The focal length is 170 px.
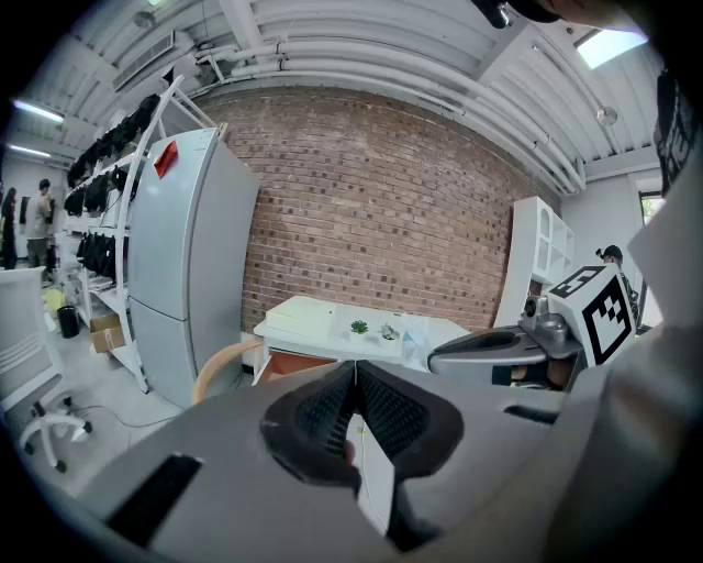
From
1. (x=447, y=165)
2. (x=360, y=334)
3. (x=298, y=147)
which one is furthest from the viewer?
(x=447, y=165)

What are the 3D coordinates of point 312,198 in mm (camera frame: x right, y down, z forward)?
(-296, -587, 1098)

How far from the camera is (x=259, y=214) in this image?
1.083 metres

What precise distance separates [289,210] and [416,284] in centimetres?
109.5

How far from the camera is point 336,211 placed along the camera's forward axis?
1.123 m

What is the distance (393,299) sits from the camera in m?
1.231

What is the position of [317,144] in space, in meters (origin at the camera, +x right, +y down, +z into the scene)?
(-0.273, -1.035, 1.042)

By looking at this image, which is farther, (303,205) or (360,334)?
(303,205)

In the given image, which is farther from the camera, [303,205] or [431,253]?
[431,253]

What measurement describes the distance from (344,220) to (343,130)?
0.757 metres

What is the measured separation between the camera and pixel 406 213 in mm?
1163

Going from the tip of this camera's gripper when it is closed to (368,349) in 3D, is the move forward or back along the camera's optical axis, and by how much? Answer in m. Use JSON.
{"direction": "forward", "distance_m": 0.512}

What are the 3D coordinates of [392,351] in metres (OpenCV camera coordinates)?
(0.155, 0.284, 0.625)

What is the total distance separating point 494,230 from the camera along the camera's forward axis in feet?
4.069

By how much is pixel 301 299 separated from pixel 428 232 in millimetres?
1037

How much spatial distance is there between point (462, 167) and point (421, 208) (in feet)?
2.061

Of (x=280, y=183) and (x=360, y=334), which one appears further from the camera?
(x=280, y=183)

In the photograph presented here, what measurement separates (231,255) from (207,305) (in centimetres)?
32.9

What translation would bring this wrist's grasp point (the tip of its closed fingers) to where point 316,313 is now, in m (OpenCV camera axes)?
(-0.172, 0.095, 0.606)

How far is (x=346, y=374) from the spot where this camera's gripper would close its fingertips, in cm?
2.3

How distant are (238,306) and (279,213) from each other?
73.1 centimetres

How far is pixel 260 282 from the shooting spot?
3.746ft

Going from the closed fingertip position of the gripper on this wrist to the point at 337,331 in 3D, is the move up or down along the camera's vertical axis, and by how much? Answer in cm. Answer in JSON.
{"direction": "down", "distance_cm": 17.5}

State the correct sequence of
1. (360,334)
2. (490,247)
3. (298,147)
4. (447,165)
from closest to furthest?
(360,334) → (298,147) → (447,165) → (490,247)

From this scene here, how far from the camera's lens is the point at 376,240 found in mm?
1169

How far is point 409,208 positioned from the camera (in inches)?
45.63

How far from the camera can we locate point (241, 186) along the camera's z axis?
2.605 feet
